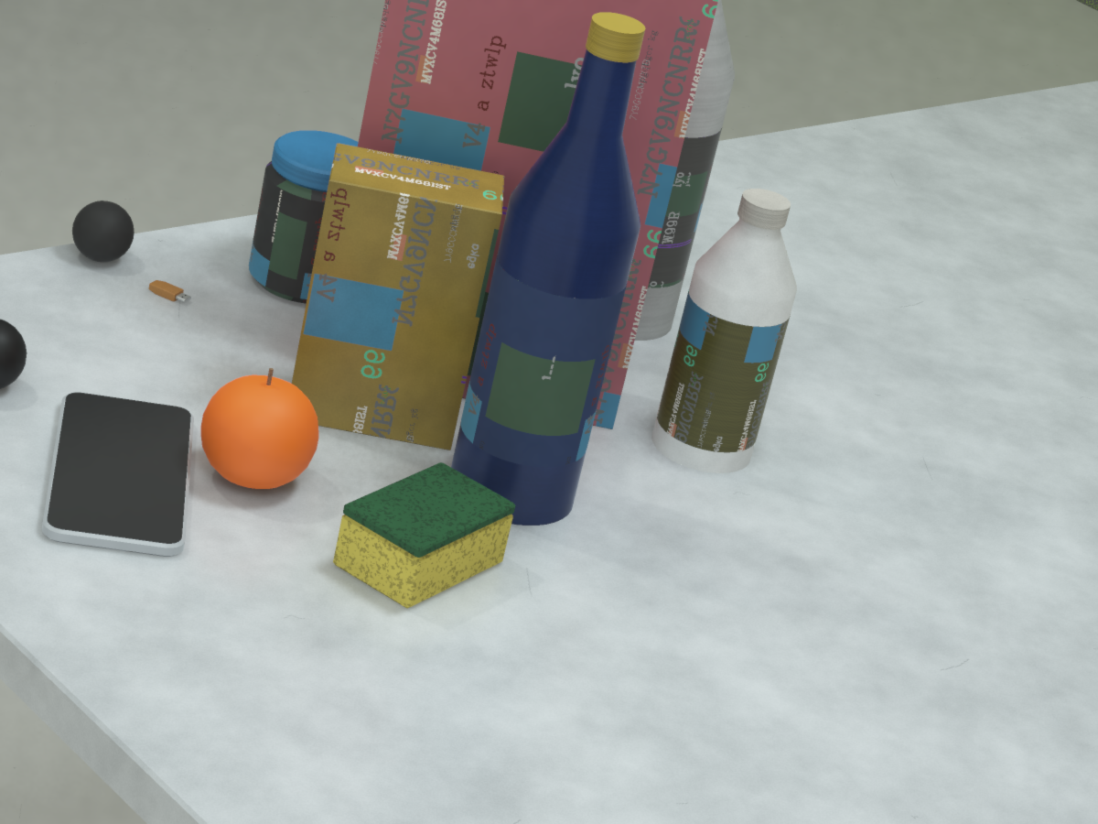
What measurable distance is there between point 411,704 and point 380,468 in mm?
245

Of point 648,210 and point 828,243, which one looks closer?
point 648,210

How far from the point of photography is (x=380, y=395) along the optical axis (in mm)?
1719

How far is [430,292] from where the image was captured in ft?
5.536

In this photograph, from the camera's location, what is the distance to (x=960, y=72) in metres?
4.729

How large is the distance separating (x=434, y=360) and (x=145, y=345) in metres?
0.194

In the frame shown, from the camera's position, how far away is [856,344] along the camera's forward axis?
1.993 metres

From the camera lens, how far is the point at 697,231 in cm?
211.1

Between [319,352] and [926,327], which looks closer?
[319,352]

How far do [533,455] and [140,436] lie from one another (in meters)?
0.228

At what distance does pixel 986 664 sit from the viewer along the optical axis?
1645 millimetres

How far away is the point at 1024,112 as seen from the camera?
2.488m

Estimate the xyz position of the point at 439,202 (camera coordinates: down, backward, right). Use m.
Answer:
(-0.121, -1.661, -0.063)

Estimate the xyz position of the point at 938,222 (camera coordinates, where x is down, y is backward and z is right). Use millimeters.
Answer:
(-147, -2224, 302)

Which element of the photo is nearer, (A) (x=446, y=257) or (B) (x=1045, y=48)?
(A) (x=446, y=257)

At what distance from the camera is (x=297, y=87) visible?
160.70 inches

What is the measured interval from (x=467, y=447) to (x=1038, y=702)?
359 millimetres
